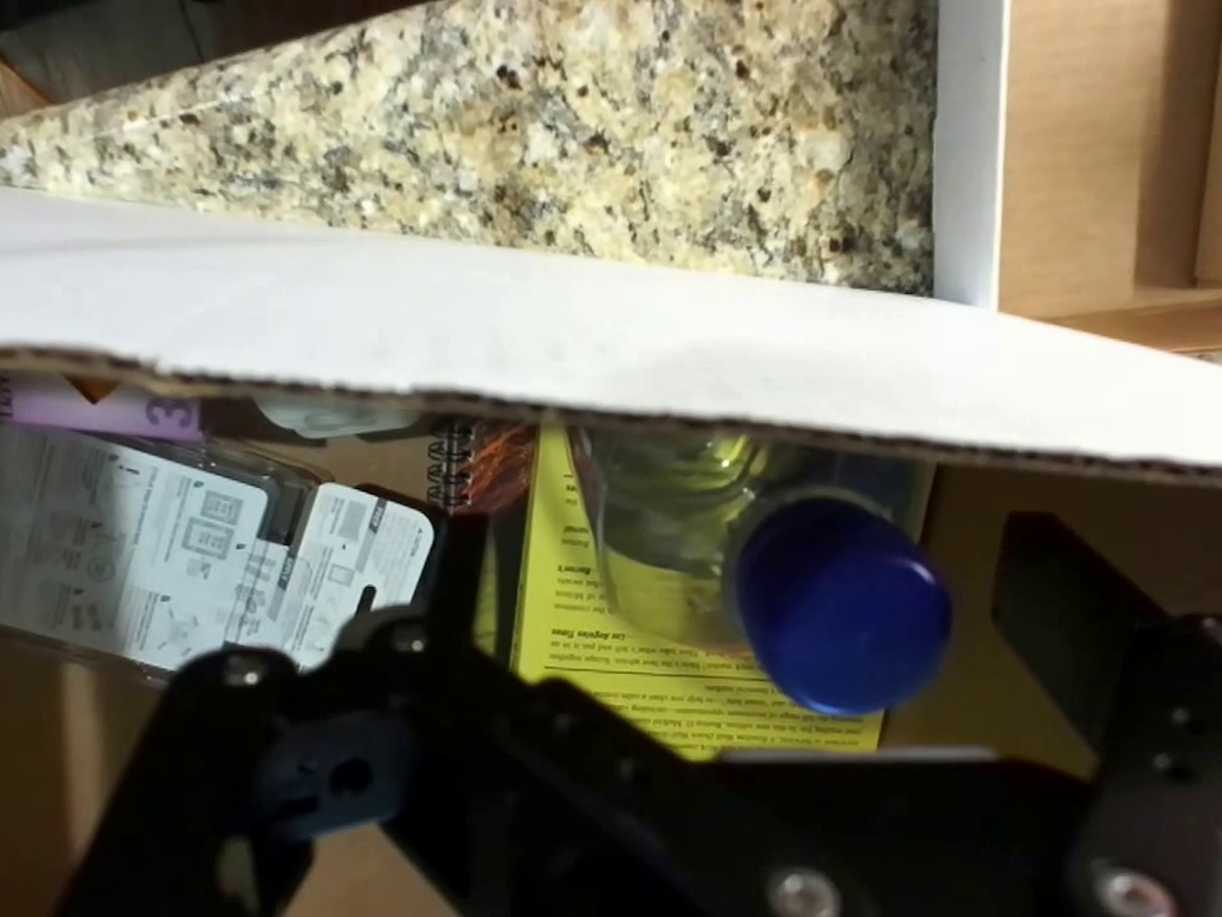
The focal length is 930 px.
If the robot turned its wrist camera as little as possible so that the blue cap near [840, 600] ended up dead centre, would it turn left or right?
right
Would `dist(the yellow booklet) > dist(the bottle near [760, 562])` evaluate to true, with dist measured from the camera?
yes
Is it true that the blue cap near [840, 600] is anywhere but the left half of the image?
yes
